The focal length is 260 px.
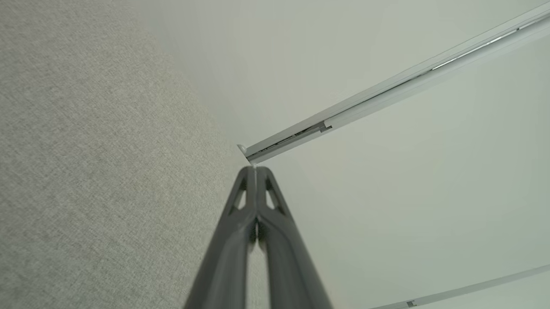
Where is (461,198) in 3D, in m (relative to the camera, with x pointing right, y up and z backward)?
(0.629, -0.148, -0.905)

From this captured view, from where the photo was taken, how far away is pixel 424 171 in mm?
856

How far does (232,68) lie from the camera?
28.20 inches

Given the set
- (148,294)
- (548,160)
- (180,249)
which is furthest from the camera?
(548,160)

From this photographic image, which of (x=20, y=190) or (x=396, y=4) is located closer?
(x=20, y=190)

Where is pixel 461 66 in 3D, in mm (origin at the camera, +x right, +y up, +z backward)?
(480, 228, -690)

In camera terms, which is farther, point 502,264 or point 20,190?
point 502,264

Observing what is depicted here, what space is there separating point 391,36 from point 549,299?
125.3 cm

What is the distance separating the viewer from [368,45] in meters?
0.68

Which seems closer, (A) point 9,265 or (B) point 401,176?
(A) point 9,265

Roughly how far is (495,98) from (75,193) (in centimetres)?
94.3

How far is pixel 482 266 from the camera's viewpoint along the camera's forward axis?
1077 mm

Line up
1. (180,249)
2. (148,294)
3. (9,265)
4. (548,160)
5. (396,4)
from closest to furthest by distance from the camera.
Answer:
(9,265) < (148,294) < (180,249) < (396,4) < (548,160)

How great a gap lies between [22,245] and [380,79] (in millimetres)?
764

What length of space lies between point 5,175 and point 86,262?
6.5cm

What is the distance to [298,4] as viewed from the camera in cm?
63.3

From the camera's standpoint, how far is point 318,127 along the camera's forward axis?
802mm

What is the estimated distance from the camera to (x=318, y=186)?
0.91 metres

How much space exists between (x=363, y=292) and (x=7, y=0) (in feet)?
4.60

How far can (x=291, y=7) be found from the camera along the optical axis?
0.64 metres

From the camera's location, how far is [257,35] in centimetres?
67.2

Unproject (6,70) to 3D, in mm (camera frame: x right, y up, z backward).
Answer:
(-170, 54, -151)

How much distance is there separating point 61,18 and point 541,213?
1.37 meters
